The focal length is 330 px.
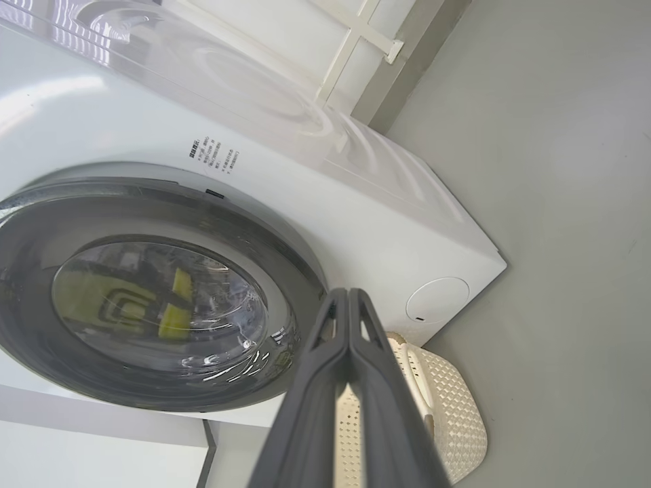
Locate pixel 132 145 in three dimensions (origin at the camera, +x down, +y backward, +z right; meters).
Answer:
(-0.097, -0.328, -0.190)

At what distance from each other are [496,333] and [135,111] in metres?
0.546

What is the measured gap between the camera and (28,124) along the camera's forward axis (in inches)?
11.97

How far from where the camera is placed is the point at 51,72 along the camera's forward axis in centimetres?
28.4

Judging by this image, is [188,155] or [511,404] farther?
[511,404]

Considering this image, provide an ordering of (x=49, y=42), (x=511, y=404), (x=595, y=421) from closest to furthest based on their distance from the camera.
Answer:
1. (x=49, y=42)
2. (x=595, y=421)
3. (x=511, y=404)

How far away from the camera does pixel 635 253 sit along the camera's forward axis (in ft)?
1.189

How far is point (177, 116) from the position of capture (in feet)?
1.065

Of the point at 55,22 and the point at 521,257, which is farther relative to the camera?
the point at 521,257

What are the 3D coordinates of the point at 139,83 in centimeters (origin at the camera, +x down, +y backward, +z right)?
(-14.6, -30.2, -17.0)

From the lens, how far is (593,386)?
35.9 centimetres

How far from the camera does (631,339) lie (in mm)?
340

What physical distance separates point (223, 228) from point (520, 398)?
44.2cm

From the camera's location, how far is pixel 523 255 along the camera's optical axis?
0.494 metres

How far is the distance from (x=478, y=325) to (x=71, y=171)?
582 millimetres

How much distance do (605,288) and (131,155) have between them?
553mm

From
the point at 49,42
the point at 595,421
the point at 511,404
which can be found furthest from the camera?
the point at 511,404

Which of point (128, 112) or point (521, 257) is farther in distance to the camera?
point (521, 257)

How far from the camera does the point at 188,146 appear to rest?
0.339m

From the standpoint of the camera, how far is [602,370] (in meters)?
0.357

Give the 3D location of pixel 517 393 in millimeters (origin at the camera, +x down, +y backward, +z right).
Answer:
(206, -439, 264)

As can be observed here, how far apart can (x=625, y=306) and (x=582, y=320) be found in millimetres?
50

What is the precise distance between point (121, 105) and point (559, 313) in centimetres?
55.9
